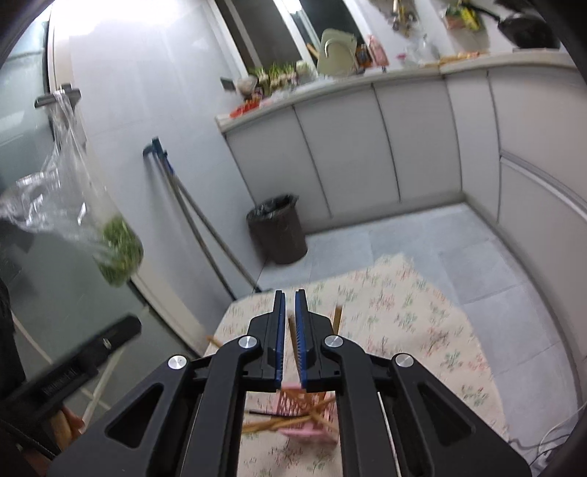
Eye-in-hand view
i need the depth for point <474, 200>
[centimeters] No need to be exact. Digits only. 88
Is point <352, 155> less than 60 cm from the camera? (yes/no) No.
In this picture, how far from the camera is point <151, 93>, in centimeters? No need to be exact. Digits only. 61
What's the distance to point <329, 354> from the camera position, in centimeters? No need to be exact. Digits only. 7
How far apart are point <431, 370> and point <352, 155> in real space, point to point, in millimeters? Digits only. 1004
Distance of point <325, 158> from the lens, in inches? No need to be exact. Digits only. 42
